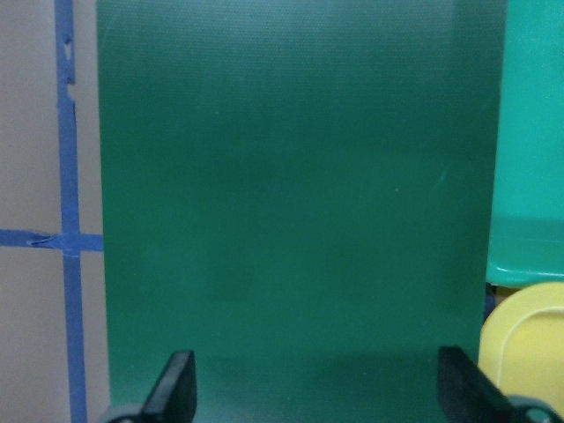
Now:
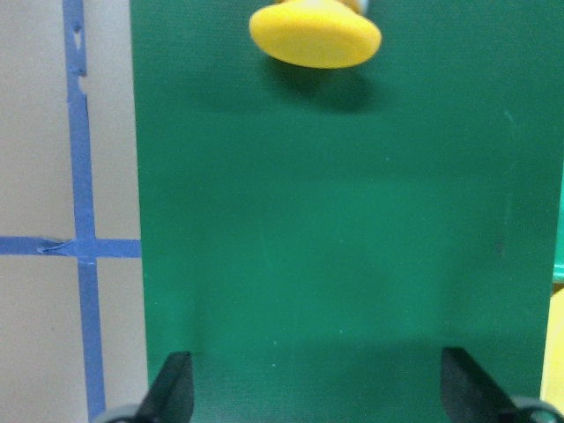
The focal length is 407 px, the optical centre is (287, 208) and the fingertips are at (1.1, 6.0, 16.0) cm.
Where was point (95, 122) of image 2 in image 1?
[82, 126]
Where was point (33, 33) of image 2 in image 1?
[28, 43]
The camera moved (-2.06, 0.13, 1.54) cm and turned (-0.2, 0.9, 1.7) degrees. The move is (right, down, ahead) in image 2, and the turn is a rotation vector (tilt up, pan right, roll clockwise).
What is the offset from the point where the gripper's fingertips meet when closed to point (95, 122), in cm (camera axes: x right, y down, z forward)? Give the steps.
In image 1: (82, 126)
Lens distortion: small
With the camera's turn undone = (82, 126) rotated by (0.2, -0.9, -1.7) degrees = (71, 130)
Parallax in x = 71 - 95 = -24 px
Pixels from centre = 71 - 287 = -216 px
Depth = (focal length · move right - pixels from centre · move ahead) / parallax = (407 · (-2.06) - (-216) · 1.54) / (-24) = (-838.42 - (-332.64)) / (-24) = -505.78 / (-24) = 21.1 cm
Right of the camera = (x - centre x) · depth / focal length = (95 - 287) · 21.1 / 407 = -10.0 cm
Down from the camera = (y - centre y) · depth / focal length = (122 - 208) · 21.1 / 407 = -4.5 cm
From the fingertips = (right, down, depth) - fingertips = (-10.0, -4.5, 21.1) - (1.1, 6.0, 16.0) = (-11.1, -10.5, 5.1) cm
Between the fingers? no
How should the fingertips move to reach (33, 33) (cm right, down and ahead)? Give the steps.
In image 1: (28, 43)
Lens distortion: small, but the shift is too small to rely on once the turn is undone
Depth ≈ 20.1 cm
Right of the camera ≈ -12.6 cm
Down from the camera ≈ -8.8 cm
From the fingertips = (right, down, depth) - fingertips = (-12.6, -8.8, 20.1) - (1.1, 6.0, 16.0) = (-13.7, -14.8, 4.1) cm
Between the fingers? no
